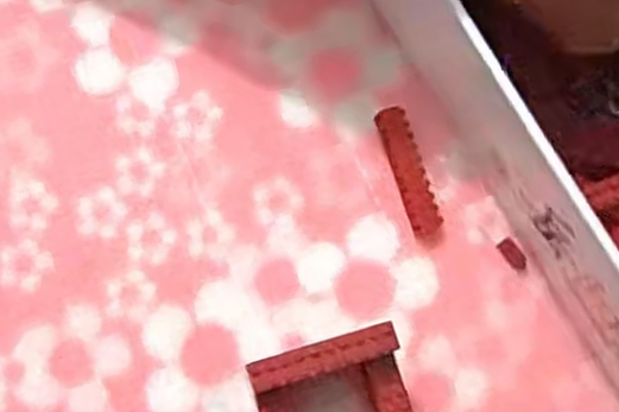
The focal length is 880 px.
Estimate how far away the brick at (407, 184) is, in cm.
27.3
